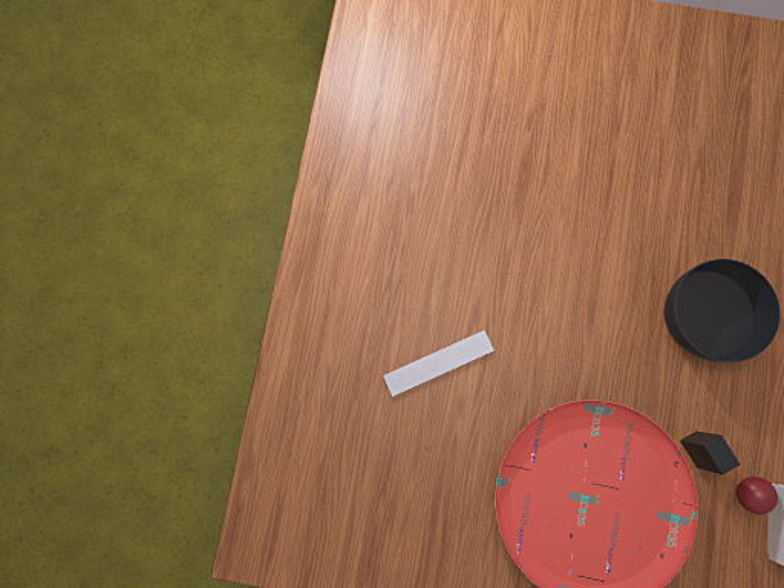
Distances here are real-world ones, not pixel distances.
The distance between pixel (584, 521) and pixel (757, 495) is 18.4 centimeters.
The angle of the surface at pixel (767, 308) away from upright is 6 deg.
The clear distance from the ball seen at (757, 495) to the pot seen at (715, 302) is 12.8 centimeters.
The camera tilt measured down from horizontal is 81 deg.
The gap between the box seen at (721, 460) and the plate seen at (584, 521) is 1.2 centimeters.
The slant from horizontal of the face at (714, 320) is 0 deg.
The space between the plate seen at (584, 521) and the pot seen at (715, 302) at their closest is 8.9 centimeters.
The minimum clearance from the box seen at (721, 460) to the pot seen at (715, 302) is 7.9 centimeters.
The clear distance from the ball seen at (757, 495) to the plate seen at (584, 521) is 4.6 centimeters.
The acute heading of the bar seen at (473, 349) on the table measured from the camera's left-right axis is 24 deg.
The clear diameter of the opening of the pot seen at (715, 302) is 11.3 centimeters.
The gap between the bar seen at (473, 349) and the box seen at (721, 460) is 23.5 centimeters.
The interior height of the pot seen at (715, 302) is 4.0 centimeters.
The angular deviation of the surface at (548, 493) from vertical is 90 deg.
